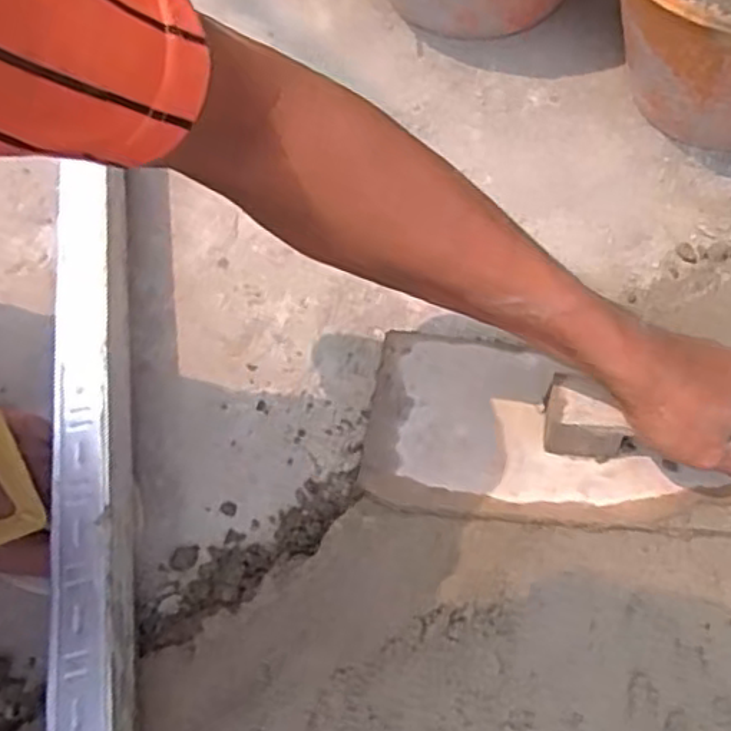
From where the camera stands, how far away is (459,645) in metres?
0.472

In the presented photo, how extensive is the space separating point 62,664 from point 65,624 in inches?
0.81

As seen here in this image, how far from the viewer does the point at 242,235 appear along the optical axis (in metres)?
0.649

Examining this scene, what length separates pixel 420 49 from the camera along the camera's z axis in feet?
2.362

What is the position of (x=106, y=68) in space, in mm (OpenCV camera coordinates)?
(-81, -97, 272)

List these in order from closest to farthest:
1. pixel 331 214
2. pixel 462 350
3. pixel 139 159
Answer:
pixel 139 159 → pixel 331 214 → pixel 462 350

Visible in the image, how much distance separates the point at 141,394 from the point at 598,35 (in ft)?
1.651

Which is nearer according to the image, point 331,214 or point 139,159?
point 139,159

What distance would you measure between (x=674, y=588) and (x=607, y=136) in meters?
0.381

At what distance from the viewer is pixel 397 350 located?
55.1 centimetres

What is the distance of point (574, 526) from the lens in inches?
19.16

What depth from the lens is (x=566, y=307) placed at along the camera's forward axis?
0.383 m

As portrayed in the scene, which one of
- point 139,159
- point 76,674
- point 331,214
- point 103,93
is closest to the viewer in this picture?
point 103,93

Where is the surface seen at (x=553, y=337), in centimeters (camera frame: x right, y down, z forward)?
(9.6, -1.5, 39.3)

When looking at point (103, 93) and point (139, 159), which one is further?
point (139, 159)

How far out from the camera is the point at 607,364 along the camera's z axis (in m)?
0.394

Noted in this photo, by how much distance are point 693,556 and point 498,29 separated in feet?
1.604

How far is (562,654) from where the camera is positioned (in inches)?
18.09

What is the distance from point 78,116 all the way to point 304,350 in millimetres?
336

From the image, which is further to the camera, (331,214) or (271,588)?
(271,588)

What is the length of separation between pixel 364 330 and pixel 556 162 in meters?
0.220

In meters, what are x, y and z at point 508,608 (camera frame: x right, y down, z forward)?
(0.087, 0.142, 0.476)

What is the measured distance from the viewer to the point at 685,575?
465mm
